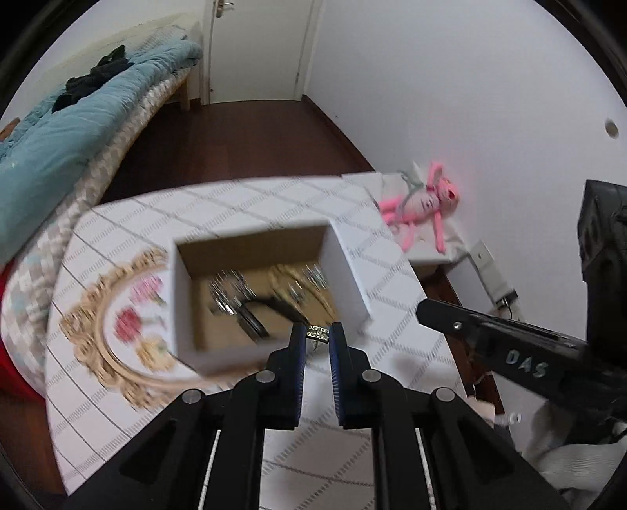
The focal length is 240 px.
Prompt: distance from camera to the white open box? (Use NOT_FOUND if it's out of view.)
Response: 24.5 centimeters.

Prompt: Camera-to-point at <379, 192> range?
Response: 84.6 centimeters.

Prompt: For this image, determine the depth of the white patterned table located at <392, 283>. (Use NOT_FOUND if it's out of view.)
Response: 32.0 centimeters.

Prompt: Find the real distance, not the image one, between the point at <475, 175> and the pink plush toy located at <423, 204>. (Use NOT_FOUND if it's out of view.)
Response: 21.4 centimeters.

